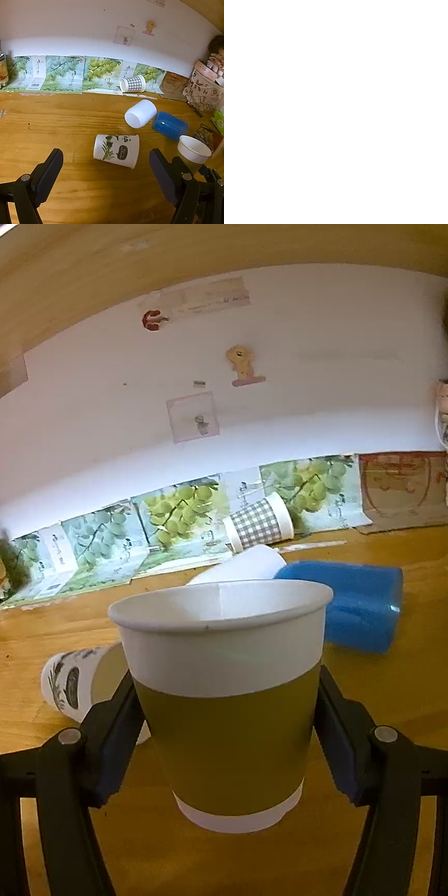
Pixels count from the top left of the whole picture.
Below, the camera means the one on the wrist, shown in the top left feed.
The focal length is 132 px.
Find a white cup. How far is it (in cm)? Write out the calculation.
Pixel: (140, 114)
Edges: (133, 105), (147, 122)
Span in the image = √((147 − 133)² + (122 − 105)²) = 22 px
Physical span ≈ 6.1 cm
Depth = focal length × physical span / span in the image = 132 × 6.1 / 22 = 36.6 cm
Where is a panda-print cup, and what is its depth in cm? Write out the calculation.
Pixel: (117, 151)
Edges: (93, 148), (138, 152)
Span in the image = √((138 − 93)² + (152 − 148)²) = 45 px
Physical span ≈ 8.4 cm
Depth = focal length × physical span / span in the image = 132 × 8.4 / 45 = 24.6 cm
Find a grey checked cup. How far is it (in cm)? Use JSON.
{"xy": [132, 83], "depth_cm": 46.7}
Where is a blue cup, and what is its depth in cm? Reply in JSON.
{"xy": [169, 125], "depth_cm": 33.3}
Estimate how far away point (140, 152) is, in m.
0.31
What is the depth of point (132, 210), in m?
0.20
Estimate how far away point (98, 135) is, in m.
0.26
